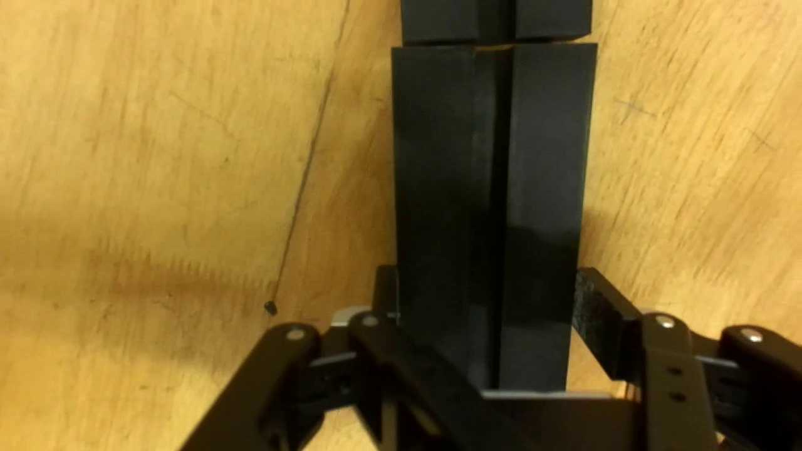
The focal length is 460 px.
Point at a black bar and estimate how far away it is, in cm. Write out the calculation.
Pixel: (552, 67)
Edges: (506, 214), (581, 218)
Span in the image = √((581 − 506)² + (218 − 214)²) = 75 px
True span ≈ 2.5 cm
Depth = focal length × true span ÷ span in the image = 460 × 2.5 ÷ 75 = 15.3 cm
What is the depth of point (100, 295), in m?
0.185
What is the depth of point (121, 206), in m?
0.178
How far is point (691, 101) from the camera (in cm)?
17.5
